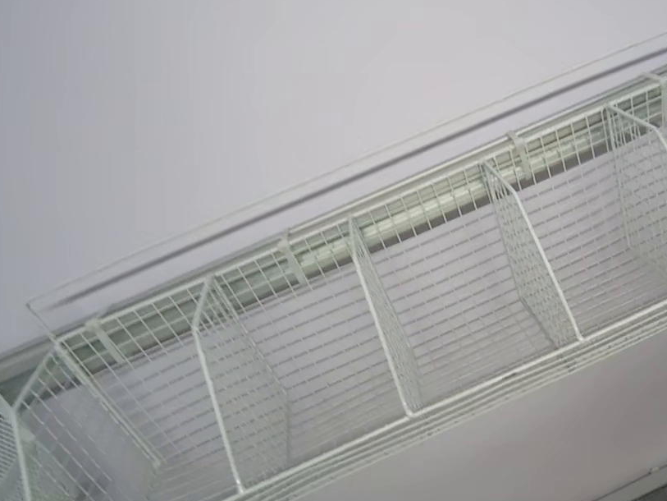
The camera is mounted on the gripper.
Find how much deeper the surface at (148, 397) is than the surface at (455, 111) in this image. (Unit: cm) Subtracting the depth of the surface at (455, 111) from that of the surface at (148, 397) gives 7.8 centimeters.
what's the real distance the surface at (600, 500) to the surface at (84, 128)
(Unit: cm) A straight line from the surface at (600, 500) to the surface at (84, 128) would be 57.2 centimeters long.
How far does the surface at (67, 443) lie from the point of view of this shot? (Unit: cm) The surface at (67, 443) sits 52.1 centimeters from the camera.
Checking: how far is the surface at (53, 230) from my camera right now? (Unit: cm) Looking through the camera, the surface at (53, 230) is about 46.9 centimeters away.
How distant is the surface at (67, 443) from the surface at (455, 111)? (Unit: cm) The actual distance between the surface at (455, 111) and the surface at (67, 443) is close to 40.6 centimeters.
